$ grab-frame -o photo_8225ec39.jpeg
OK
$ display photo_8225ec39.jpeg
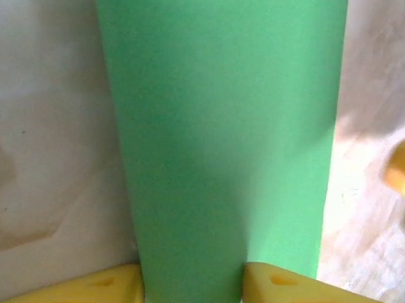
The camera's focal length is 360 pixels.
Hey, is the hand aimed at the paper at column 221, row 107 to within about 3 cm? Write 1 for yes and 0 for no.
0

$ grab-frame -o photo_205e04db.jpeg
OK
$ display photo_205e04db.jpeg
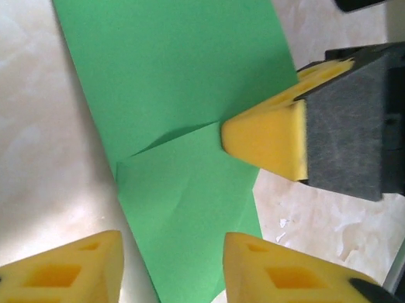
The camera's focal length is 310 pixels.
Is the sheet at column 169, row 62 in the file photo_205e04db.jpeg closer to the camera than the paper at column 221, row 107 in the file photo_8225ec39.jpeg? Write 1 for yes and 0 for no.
0

